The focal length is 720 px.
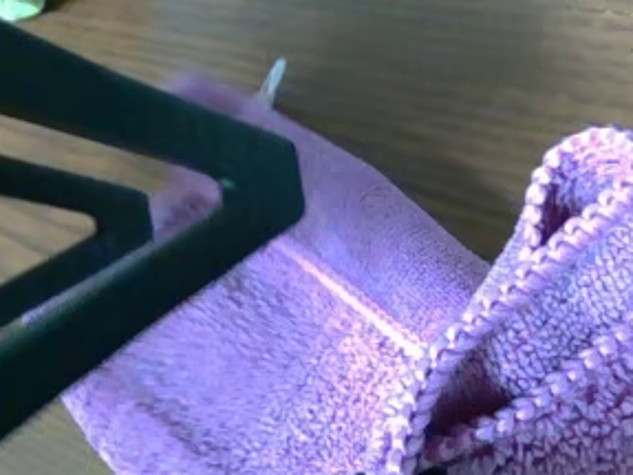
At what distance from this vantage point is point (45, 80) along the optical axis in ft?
0.32

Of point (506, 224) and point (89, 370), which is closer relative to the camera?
point (89, 370)

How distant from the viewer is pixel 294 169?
124 millimetres

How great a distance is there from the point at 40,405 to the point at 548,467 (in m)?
0.07

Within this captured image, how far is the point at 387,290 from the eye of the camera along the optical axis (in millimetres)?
210

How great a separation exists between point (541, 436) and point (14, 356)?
7.1 centimetres

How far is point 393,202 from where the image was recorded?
0.23 meters

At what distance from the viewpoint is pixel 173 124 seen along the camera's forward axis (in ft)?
0.36

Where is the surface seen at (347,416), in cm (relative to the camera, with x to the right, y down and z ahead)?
(1.0, 5.3, 21.0)

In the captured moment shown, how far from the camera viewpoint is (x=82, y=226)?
286 mm

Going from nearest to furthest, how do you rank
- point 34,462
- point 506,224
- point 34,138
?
point 506,224 → point 34,462 → point 34,138

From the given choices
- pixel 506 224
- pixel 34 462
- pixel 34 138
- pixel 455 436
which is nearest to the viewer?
pixel 455 436

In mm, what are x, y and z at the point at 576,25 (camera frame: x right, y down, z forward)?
(86, -70, 230)

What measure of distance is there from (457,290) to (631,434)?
97 mm

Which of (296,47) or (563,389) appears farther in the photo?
(296,47)

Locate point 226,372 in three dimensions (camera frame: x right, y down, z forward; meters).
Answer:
(-0.027, 0.042, 0.227)

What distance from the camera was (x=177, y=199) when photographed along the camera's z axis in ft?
0.88

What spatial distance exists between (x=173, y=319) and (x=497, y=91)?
129 millimetres

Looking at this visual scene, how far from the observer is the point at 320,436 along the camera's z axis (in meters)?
0.21

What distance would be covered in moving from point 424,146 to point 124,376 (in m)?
0.12

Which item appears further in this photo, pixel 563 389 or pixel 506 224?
pixel 506 224

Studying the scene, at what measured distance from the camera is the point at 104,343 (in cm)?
10.0

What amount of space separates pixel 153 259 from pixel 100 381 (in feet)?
0.48
